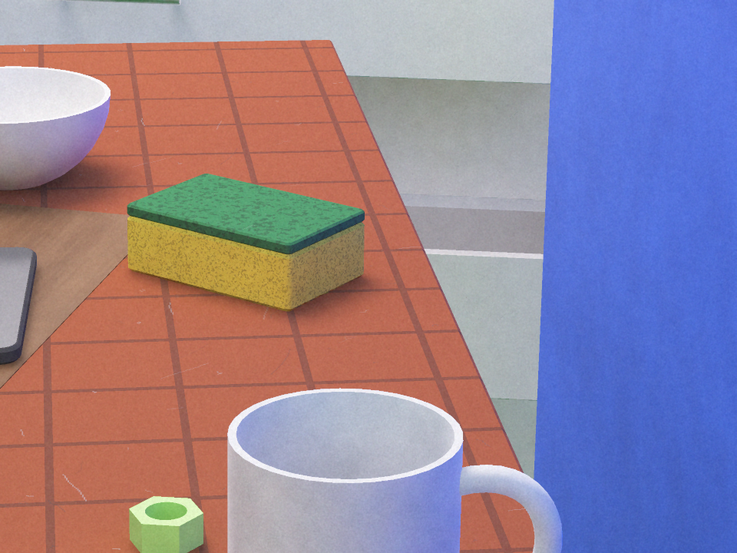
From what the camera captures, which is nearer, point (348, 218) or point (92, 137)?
point (348, 218)

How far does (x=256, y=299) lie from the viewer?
124.5cm

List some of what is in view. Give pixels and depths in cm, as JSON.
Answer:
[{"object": "sponge", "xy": [246, 241], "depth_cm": 123.9}]

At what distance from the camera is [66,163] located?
140.0cm

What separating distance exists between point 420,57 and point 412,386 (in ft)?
3.615

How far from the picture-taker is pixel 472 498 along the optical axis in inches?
40.88

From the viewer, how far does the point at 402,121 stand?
95.07 inches

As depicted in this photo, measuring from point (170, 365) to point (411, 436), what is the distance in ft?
0.871

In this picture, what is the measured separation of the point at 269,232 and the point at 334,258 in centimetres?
4.0

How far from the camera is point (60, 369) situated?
1.163 metres

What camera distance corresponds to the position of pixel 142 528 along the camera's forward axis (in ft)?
3.213

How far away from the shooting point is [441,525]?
34.61 inches

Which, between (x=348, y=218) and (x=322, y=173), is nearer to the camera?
(x=348, y=218)

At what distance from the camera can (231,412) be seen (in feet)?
3.670

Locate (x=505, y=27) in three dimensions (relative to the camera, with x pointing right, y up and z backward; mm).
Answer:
(120, 219, -2208)

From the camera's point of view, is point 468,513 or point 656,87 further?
point 656,87

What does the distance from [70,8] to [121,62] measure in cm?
58.2

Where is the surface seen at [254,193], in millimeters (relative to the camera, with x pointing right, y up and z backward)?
(-59, 43, -1297)
